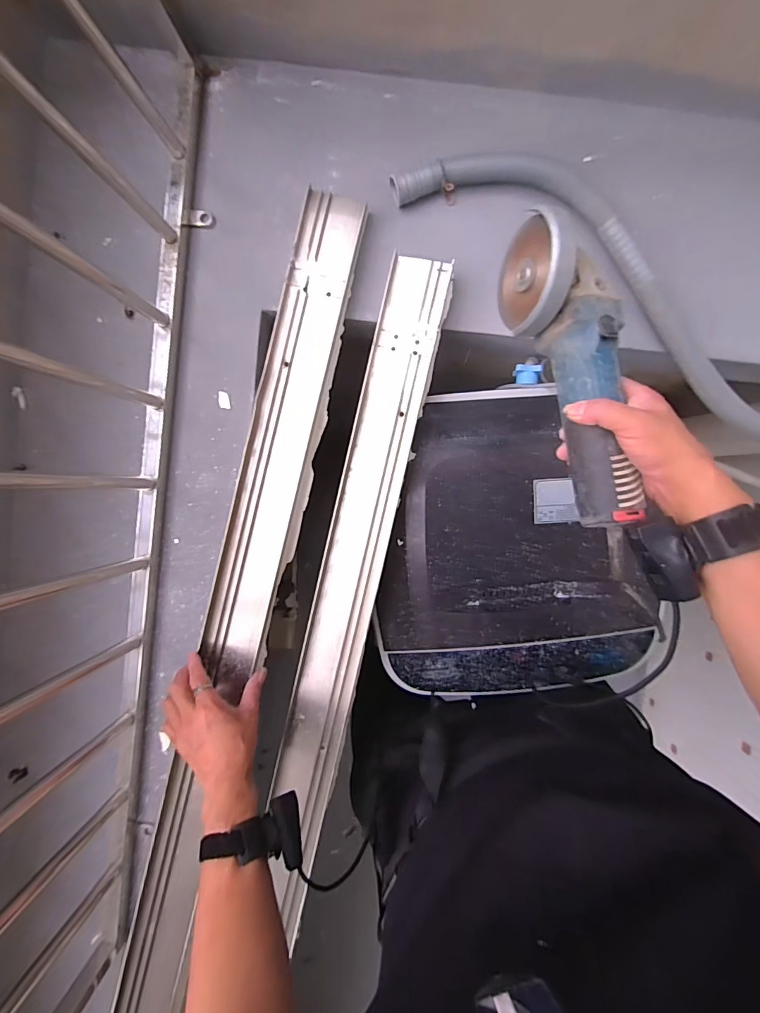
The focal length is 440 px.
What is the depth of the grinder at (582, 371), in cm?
40.5
